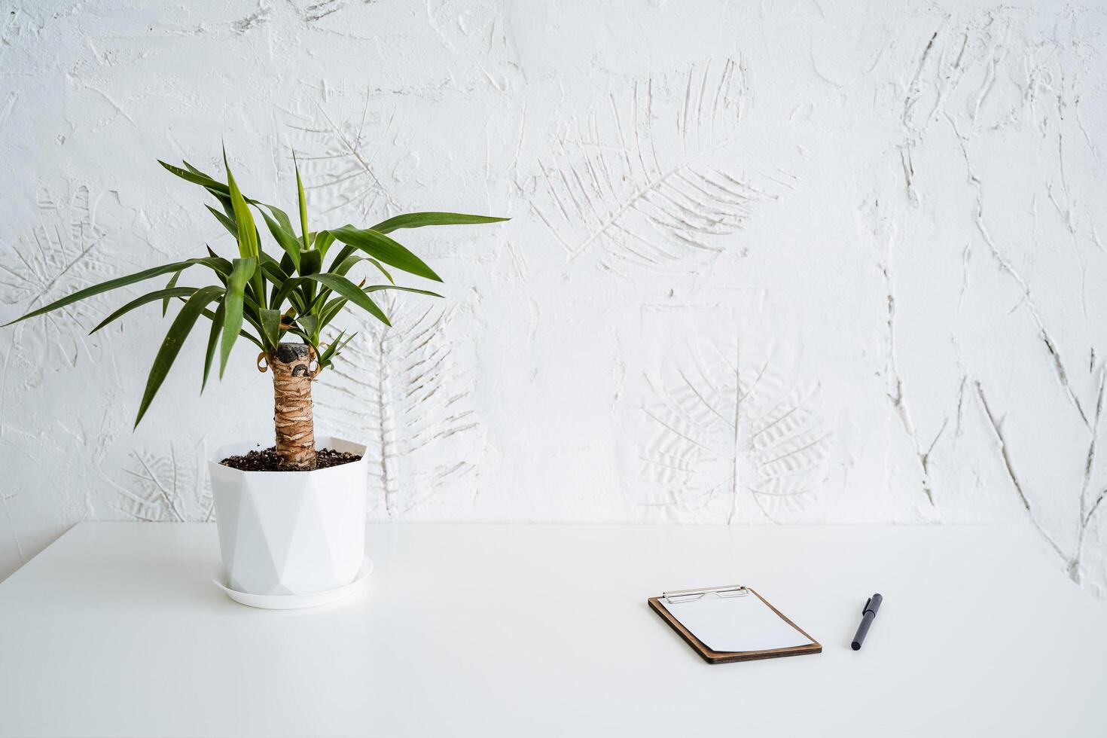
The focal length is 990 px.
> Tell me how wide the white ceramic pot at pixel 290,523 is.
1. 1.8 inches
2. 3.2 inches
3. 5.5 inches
3
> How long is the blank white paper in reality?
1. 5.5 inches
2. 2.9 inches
1
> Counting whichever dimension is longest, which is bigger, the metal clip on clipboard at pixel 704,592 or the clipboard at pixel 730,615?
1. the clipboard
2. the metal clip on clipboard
1
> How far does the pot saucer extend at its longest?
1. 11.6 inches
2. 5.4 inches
2
